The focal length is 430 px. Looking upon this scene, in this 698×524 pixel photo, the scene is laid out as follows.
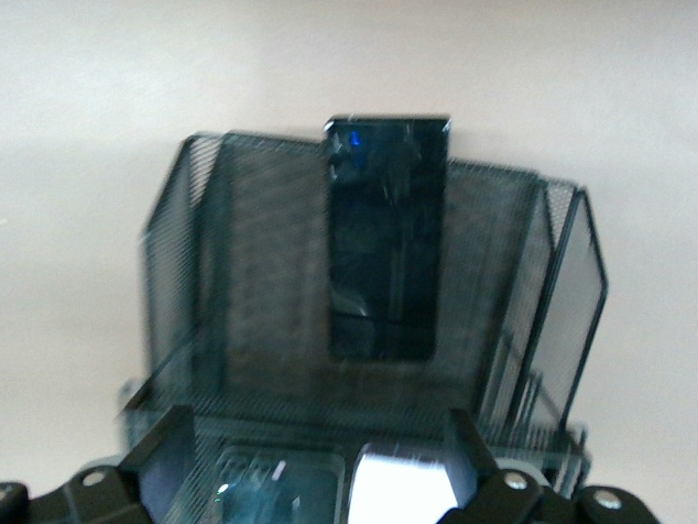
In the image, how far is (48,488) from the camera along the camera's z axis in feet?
1.373

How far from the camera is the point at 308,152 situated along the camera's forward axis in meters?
0.319

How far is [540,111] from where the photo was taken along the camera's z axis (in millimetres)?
312

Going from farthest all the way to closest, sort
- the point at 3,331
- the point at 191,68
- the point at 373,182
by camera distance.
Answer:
the point at 3,331
the point at 191,68
the point at 373,182

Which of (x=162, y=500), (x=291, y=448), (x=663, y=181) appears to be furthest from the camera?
(x=663, y=181)

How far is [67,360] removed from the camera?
1.235 ft

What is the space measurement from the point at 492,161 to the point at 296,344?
21.7 centimetres

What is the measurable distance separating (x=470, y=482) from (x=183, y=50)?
32.0 centimetres

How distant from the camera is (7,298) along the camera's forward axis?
0.359 meters

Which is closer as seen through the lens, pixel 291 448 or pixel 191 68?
pixel 291 448

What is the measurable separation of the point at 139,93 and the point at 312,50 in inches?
5.13

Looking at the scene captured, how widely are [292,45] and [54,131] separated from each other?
0.624ft

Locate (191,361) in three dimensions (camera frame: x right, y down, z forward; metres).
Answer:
(-0.123, 0.078, 0.331)

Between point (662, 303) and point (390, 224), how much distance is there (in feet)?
0.858

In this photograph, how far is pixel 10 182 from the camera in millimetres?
330

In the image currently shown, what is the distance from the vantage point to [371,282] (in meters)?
0.282

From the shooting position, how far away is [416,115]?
314 millimetres

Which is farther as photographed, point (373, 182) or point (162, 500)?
point (373, 182)

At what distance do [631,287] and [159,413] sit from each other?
1.195 feet

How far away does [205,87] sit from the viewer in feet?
1.014

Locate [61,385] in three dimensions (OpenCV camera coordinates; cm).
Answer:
(-26.1, 11.2, 38.4)

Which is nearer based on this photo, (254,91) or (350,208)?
(350,208)

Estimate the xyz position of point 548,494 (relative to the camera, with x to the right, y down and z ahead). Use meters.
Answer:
(0.050, 0.058, 0.104)
